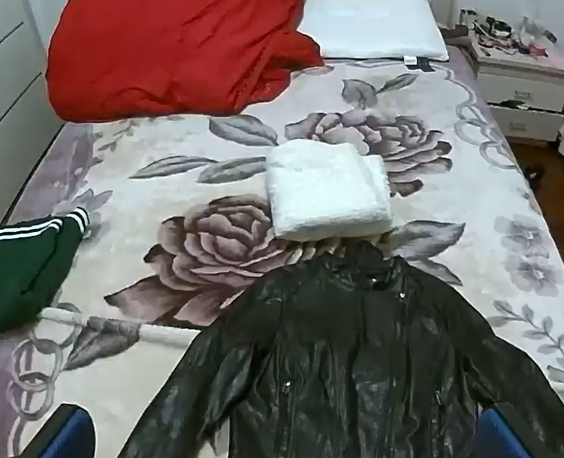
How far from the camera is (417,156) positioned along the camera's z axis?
45.99 inches

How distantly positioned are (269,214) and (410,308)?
381mm

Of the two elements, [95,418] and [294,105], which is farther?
[294,105]

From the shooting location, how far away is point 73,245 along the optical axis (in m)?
1.00

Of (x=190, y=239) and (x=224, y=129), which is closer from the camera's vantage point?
(x=190, y=239)

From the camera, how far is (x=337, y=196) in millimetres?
944

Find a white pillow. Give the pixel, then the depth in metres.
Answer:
[374, 26], 1.575 metres

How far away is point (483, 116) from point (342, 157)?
59.8cm

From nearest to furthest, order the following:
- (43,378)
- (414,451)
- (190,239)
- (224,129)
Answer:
(414,451) → (43,378) → (190,239) → (224,129)

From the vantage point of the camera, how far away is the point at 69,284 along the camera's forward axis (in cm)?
93.3

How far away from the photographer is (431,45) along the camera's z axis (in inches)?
60.50

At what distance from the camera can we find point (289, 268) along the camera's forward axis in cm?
91.2

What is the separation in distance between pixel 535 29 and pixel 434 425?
73.04 inches

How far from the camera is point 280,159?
1.03 metres

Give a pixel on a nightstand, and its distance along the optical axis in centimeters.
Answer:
(524, 81), 165.1 centimeters

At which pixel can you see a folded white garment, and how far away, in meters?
[327, 201], 0.938 meters

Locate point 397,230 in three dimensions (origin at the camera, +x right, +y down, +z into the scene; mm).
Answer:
(252, 1, 992)

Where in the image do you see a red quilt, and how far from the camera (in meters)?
[183,32], 1.329 meters

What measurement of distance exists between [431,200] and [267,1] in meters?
0.90

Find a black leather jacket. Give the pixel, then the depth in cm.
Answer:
(342, 376), 73.0 cm

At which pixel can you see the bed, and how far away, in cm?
(101, 181), 117.1 cm

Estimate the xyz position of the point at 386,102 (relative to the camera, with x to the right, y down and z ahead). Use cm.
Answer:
(31.5, -38.7, 135.3)

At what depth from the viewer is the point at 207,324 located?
33.04 inches
